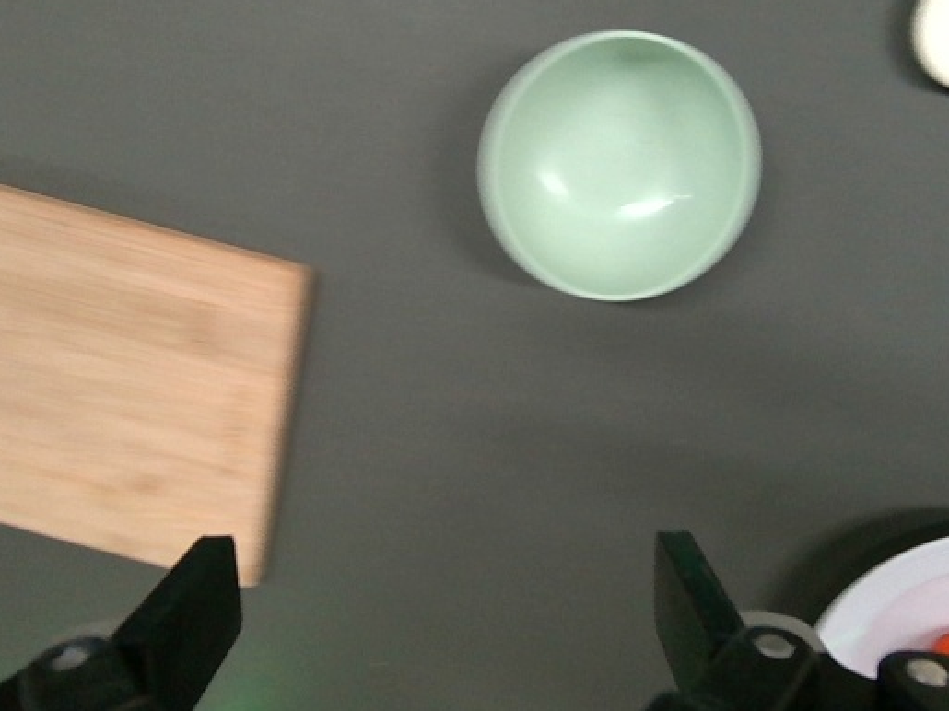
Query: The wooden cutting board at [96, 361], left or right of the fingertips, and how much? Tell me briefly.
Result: About 24.8 cm left, I think.
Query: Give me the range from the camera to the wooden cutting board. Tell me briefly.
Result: 46.0 cm.
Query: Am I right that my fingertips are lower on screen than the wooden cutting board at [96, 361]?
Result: Yes.
